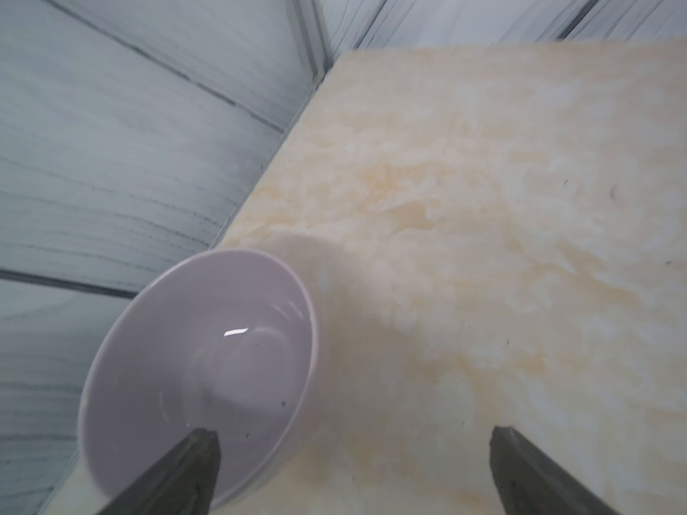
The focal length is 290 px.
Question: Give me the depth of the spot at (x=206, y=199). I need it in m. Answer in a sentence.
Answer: From where the picture was taken, the spot at (x=206, y=199) is about 0.296 m away.

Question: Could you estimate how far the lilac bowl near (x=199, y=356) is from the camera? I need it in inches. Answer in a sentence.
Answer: From the viewpoint of this photo, the lilac bowl near (x=199, y=356) is 6.9 in away.

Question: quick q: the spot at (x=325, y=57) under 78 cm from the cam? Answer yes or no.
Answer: yes

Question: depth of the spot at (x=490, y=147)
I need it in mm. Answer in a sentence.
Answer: The spot at (x=490, y=147) lies at roughly 240 mm from the camera.

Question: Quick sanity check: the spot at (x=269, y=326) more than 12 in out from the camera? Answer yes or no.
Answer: no

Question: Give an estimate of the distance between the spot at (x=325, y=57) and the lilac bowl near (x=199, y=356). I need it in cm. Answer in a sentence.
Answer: Measured in 3D, the distance from the spot at (x=325, y=57) to the lilac bowl near (x=199, y=356) is 35.9 cm.

